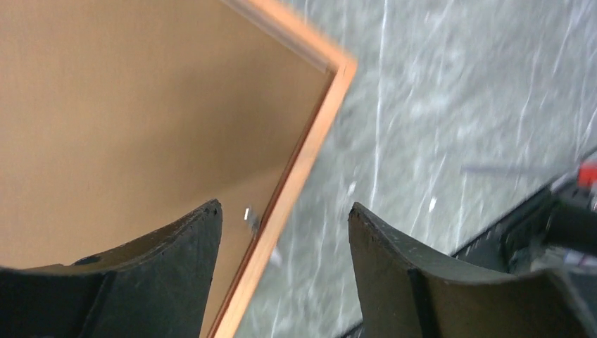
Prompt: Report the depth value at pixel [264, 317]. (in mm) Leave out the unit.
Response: 254

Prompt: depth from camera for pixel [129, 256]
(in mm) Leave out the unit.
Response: 78

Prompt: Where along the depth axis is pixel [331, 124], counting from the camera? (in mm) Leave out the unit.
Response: 237

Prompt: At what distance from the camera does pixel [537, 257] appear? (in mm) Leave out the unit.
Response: 408

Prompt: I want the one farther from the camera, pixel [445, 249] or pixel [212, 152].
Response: pixel [445, 249]

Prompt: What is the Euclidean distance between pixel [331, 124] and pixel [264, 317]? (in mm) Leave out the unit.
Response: 169

